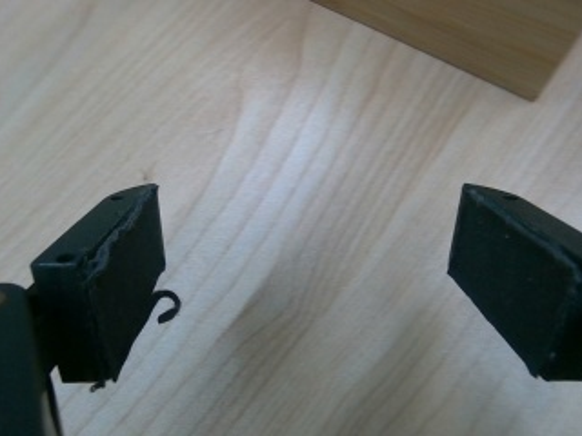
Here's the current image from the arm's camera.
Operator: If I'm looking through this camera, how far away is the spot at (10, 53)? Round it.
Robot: 7 inches
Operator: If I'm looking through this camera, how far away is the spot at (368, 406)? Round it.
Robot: 4 inches
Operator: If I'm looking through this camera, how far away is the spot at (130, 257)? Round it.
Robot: 3 inches
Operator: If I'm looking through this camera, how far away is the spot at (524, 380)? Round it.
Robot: 4 inches
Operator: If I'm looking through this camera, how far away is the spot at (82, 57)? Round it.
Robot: 7 inches
